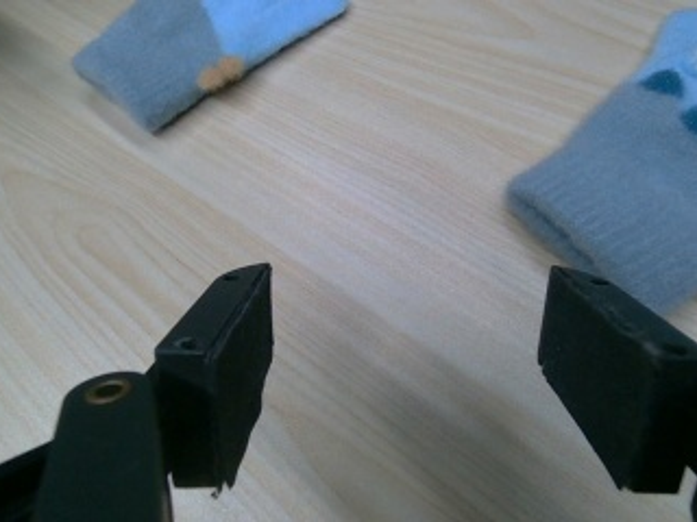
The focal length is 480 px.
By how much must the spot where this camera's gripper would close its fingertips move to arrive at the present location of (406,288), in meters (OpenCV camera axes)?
(0.006, 0.002, 0.033)

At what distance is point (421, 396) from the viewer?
130mm

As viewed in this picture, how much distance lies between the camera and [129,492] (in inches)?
1.85

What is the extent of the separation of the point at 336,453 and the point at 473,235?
0.08 meters

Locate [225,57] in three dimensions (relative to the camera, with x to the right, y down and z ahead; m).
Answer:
(-0.049, -0.081, 0.190)

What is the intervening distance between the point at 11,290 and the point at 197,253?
6.8 cm

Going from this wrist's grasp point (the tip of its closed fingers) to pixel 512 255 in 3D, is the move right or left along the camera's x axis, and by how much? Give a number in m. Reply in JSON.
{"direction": "right", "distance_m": 0.039}

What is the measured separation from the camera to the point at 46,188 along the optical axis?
19.0 cm

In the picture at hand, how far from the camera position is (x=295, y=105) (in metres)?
0.19

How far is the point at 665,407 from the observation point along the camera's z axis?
0.07 metres

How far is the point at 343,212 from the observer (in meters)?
0.16

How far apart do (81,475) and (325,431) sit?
0.284 ft

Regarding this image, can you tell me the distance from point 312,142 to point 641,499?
0.15 metres

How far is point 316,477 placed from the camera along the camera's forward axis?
12.5 cm

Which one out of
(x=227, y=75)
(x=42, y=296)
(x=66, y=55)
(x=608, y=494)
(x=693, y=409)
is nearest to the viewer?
(x=693, y=409)

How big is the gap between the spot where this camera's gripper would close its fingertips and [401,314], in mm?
31

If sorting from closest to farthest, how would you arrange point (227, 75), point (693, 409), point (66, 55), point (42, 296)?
point (693, 409) → point (42, 296) → point (227, 75) → point (66, 55)

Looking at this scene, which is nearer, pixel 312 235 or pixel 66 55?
pixel 312 235

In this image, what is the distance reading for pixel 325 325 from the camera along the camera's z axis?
144 mm

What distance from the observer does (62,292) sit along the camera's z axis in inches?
6.52

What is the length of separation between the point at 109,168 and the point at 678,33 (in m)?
0.22

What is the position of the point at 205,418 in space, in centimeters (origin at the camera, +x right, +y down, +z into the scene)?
(-2.0, 2.2, 6.7)

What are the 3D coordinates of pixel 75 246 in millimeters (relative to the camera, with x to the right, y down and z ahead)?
(-99, -5, 174)

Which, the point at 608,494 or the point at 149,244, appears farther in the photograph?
the point at 149,244

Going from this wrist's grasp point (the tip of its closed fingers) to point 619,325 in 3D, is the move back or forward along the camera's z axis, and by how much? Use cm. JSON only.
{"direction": "back", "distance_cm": 3.8}

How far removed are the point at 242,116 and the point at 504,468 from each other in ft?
0.51

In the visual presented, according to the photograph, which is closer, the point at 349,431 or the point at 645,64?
the point at 349,431
